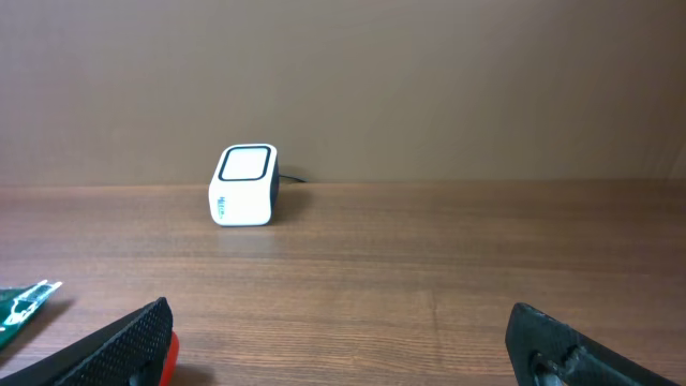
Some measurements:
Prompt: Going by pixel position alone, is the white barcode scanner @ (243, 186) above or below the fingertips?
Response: In the camera image, the white barcode scanner @ (243, 186) is above the fingertips.

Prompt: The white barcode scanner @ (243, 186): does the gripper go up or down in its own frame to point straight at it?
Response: Move the gripper down.

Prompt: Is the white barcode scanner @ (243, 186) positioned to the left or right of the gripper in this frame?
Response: My answer: left.

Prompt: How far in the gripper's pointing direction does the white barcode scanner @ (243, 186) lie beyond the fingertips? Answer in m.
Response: 0.380 metres forward.

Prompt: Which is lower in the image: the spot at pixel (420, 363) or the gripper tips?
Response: The spot at pixel (420, 363) is lower in the image.

